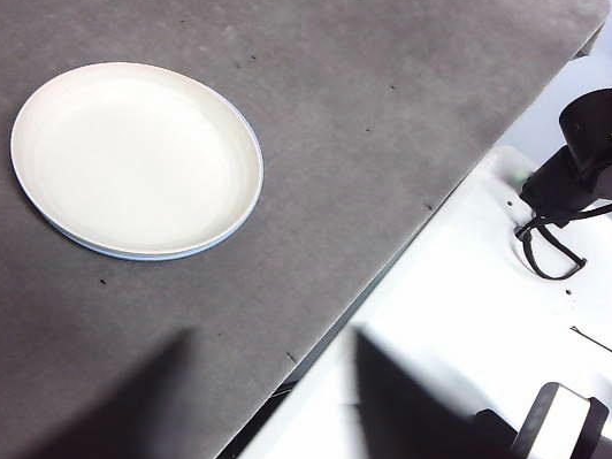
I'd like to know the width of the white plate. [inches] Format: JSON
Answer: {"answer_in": 8.3}
